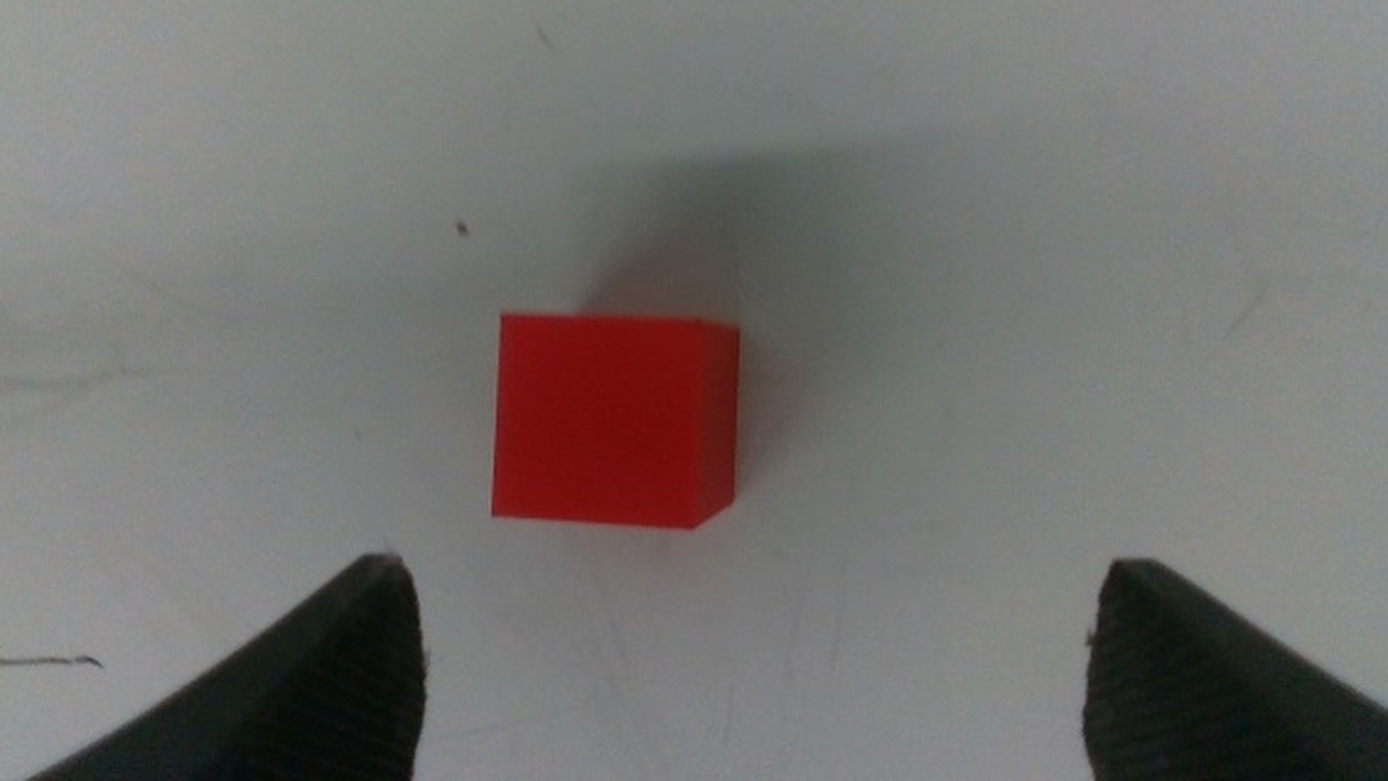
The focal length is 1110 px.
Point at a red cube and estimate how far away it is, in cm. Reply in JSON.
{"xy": [615, 384], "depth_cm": 24.3}
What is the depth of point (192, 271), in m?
0.337
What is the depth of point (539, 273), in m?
0.315
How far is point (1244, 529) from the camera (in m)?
0.275
